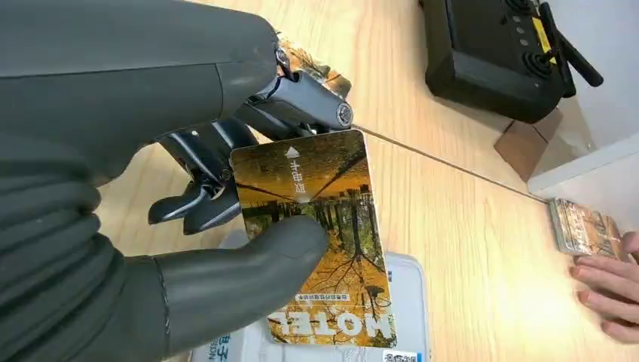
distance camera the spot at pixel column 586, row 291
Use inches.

11.1 inches

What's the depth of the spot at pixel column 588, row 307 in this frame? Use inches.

10.9 inches

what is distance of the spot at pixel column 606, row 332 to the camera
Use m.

0.272 metres

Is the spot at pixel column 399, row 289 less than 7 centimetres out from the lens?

no

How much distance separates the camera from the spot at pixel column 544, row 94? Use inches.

12.4 inches

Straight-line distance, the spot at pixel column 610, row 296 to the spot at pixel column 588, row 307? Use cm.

2.5 centimetres

